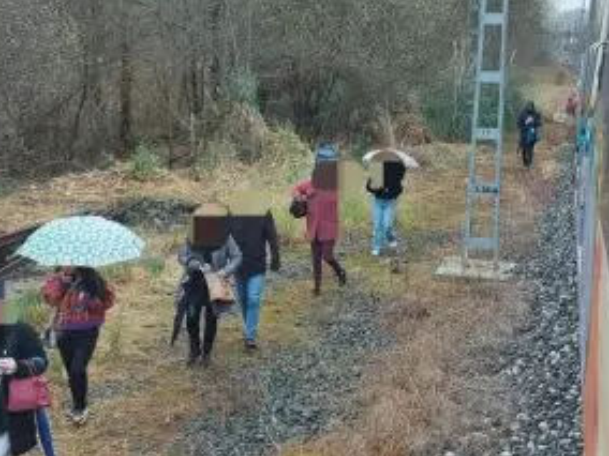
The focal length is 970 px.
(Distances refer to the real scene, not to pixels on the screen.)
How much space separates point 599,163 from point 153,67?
52.7 ft

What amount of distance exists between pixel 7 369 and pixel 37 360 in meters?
0.21

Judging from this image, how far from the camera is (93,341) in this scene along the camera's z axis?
21.2 ft

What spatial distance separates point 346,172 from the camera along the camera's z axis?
13603 millimetres

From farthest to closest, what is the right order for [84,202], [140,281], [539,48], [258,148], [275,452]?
[539,48]
[258,148]
[84,202]
[140,281]
[275,452]

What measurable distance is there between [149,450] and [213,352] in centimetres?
212

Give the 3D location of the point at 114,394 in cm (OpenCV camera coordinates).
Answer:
(-144, 127, 739)

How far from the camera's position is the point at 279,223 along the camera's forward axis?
536 inches

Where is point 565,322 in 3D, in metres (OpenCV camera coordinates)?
(2.37, 0.86, 8.73)

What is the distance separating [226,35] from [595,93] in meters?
12.3

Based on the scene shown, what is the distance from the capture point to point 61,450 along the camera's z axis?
6.31 m

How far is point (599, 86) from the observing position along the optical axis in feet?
30.9

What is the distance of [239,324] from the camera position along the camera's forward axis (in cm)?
924

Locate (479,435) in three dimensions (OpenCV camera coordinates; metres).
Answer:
(1.11, 1.32, 6.08)

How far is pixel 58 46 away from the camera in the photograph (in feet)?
62.3

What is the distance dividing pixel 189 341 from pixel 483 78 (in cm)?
383

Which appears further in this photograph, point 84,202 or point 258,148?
point 258,148

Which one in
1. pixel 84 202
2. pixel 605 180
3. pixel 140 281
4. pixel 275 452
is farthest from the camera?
pixel 84 202

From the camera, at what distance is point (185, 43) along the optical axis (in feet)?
70.2

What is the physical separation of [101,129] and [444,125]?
909cm

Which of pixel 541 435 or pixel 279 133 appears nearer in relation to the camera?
pixel 541 435

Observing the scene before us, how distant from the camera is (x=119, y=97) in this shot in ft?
69.2

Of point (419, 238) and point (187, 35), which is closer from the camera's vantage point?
point (419, 238)
